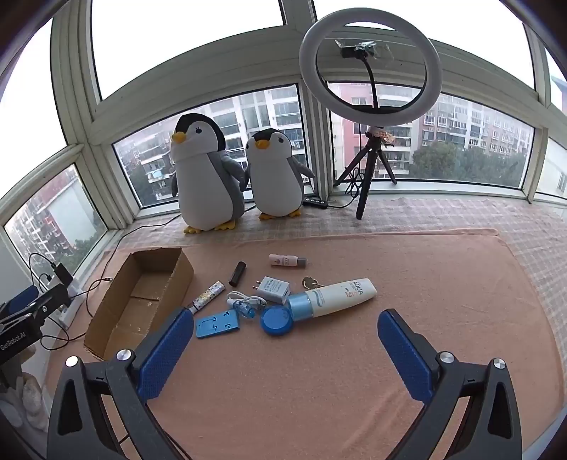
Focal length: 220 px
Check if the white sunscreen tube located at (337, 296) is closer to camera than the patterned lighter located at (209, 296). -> Yep.
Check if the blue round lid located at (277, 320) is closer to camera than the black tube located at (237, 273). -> Yep.
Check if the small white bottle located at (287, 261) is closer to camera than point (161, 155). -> Yep.
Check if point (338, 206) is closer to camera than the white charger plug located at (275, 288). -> Nope.
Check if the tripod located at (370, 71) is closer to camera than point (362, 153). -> Yep.
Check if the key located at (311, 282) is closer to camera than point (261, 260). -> Yep.
